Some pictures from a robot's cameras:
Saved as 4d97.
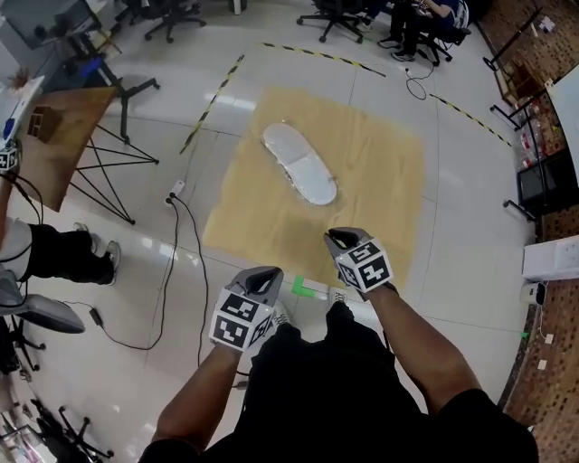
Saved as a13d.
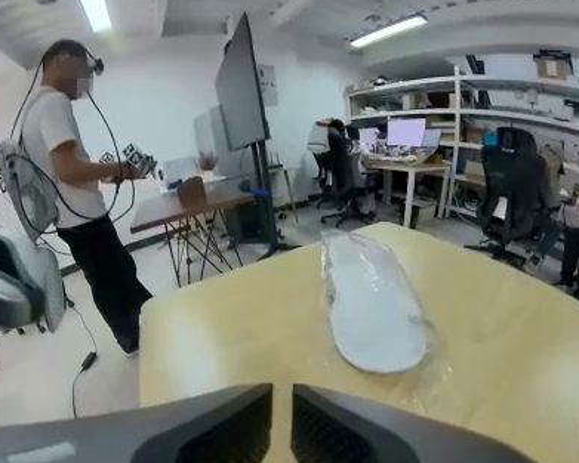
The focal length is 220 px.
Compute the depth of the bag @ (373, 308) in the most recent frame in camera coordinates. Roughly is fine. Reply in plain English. As far as I can tell, the bag @ (373, 308) in the most recent frame is 24 cm from the camera.
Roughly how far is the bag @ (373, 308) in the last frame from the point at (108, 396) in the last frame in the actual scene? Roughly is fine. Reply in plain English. The direct distance between the bag @ (373, 308) in the last frame and the point at (108, 396) in the last frame works out to 133 cm.
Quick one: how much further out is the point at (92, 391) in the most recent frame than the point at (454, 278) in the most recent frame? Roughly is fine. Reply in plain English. The front-to-back separation from the point at (454, 278) in the most recent frame back to the point at (92, 391) in the most recent frame is 43 cm.
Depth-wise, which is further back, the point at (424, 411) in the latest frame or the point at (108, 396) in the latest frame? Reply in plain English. Comparing how far the point at (424, 411) in the latest frame and the point at (108, 396) in the latest frame are from the camera, the farther is the point at (108, 396) in the latest frame.
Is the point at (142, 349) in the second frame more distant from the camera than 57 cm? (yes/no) No.
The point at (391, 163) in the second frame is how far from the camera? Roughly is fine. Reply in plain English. Along the camera's viewing axis, the point at (391, 163) in the second frame is 246 cm out.
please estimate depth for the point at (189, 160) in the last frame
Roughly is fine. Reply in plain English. The point at (189, 160) in the last frame appears at a camera distance of 201 cm.
